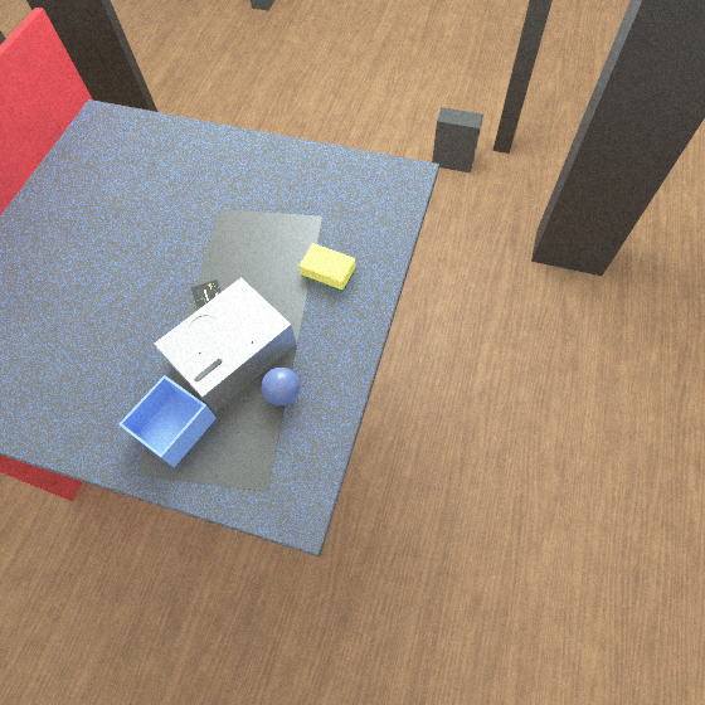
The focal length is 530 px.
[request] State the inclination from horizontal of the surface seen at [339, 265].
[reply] 0 deg.
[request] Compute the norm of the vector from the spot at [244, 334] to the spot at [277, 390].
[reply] 12.0 centimetres.
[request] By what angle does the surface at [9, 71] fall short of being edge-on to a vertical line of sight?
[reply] 0 deg.
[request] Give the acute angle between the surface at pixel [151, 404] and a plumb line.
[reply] 1 deg.
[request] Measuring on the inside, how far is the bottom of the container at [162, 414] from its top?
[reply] 5.9 centimetres.
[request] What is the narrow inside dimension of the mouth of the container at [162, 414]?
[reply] 9.0 centimetres.
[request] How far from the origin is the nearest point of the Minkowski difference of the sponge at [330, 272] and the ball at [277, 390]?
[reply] 20.6 centimetres.
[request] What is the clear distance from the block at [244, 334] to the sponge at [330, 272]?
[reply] 10.8 centimetres.
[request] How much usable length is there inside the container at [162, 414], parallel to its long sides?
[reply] 10.0 centimetres.
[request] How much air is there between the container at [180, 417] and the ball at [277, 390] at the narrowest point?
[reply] 9.2 centimetres.
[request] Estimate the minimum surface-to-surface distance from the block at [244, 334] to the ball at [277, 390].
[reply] 2.6 centimetres.
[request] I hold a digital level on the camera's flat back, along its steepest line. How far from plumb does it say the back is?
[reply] 63 deg.
